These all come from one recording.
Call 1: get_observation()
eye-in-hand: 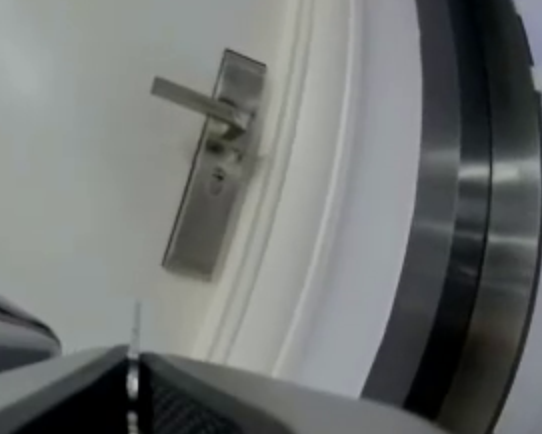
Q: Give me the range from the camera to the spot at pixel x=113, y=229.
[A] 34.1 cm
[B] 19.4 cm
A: A
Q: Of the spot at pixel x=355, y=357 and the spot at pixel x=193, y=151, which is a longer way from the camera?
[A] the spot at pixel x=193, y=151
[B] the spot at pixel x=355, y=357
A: B
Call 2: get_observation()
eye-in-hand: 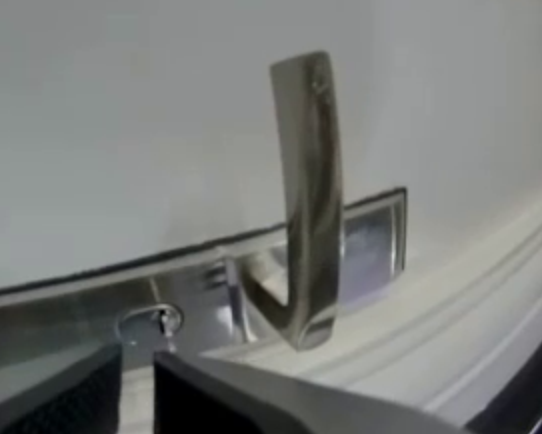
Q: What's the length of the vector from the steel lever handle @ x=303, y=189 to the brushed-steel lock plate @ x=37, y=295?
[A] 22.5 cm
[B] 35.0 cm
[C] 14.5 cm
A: C
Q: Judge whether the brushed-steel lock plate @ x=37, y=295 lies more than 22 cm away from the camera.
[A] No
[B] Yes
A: A
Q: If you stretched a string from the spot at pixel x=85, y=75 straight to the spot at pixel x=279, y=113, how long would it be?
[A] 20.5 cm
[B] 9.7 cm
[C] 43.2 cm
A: B
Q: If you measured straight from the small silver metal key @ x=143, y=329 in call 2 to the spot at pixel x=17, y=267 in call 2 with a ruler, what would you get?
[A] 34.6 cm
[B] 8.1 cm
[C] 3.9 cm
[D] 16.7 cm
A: B
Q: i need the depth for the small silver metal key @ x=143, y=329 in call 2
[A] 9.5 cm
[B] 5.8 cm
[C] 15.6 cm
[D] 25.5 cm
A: C
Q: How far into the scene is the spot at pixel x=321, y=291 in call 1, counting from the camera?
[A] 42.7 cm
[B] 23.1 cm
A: A
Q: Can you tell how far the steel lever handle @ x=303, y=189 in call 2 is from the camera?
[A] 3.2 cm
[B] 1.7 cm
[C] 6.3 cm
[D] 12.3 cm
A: D
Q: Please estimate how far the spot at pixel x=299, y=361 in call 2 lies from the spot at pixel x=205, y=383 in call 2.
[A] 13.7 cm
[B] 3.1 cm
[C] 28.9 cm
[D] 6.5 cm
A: A
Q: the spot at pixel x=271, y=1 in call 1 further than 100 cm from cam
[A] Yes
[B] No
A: B
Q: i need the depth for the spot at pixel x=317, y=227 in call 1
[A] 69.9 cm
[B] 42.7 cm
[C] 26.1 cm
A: B
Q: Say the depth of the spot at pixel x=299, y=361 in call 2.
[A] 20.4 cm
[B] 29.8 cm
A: A
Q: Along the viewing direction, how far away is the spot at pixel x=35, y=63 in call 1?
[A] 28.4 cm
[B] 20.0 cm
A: A
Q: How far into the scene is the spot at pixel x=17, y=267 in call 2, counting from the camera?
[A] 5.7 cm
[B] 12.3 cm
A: B
